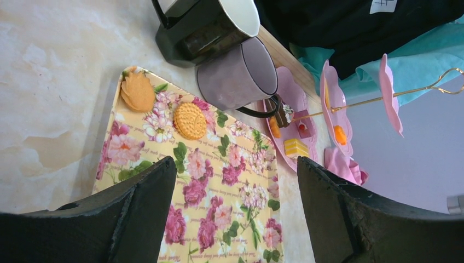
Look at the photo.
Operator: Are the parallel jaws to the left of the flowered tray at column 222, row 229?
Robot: No
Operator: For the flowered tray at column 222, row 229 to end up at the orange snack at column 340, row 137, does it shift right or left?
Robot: Right
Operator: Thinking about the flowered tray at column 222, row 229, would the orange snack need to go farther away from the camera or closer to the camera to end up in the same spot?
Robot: Closer
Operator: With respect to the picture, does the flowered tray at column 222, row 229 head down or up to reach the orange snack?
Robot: Up
